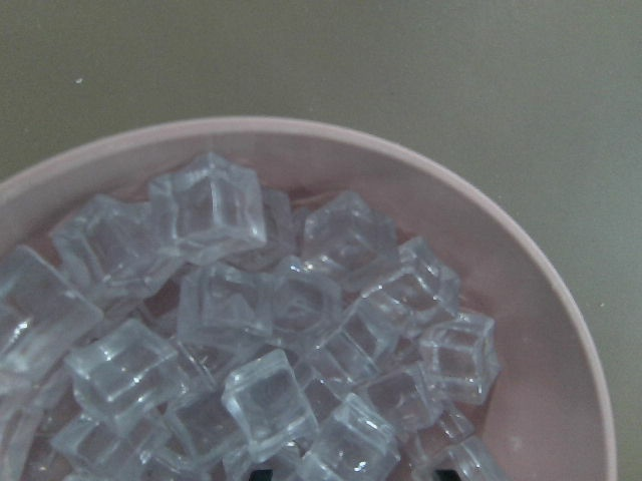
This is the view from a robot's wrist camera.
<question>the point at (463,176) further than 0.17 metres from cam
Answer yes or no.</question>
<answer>yes</answer>
